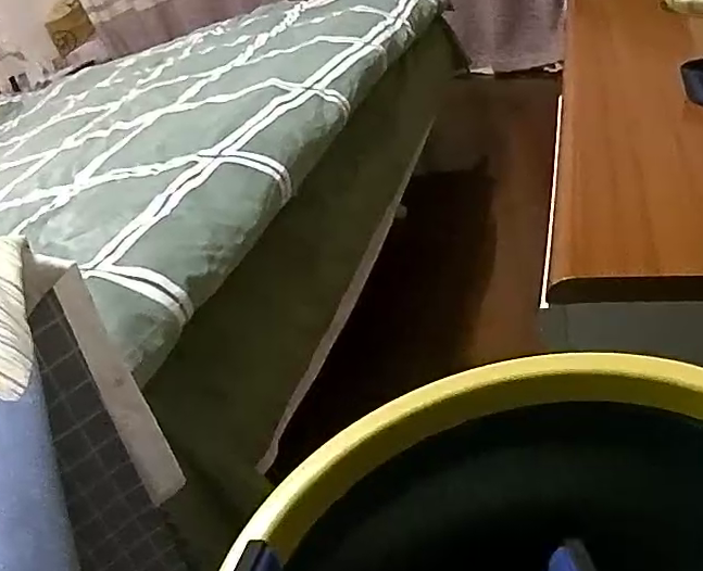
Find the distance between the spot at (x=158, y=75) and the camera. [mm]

Around 1755 mm.

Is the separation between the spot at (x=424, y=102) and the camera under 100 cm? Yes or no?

No.

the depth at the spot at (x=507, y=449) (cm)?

25.7 cm.

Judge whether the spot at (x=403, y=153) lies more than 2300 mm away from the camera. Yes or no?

No.

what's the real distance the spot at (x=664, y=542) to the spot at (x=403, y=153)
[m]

Somewhere around 1.347 m.

